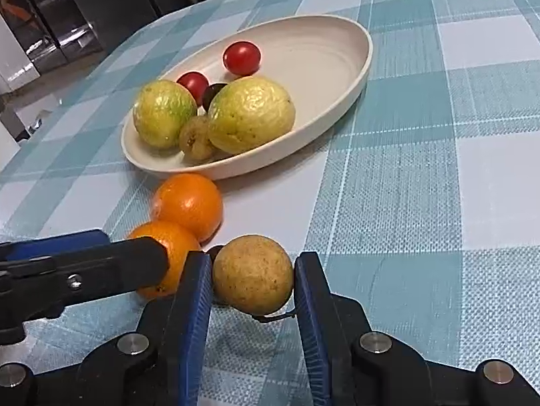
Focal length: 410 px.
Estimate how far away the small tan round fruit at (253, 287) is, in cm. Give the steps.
Physical size ≈ 2.7 cm
Edge pixels: (248, 234), (256, 317)
Size in the image = √((256 - 248)² + (317 - 234)²) = 83 px
Distance from the camera = focal length · physical size / size in the image = 410 · 2.7 / 83 = 13.3 cm
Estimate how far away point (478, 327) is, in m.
0.140
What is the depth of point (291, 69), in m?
0.347
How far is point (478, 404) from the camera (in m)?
0.058
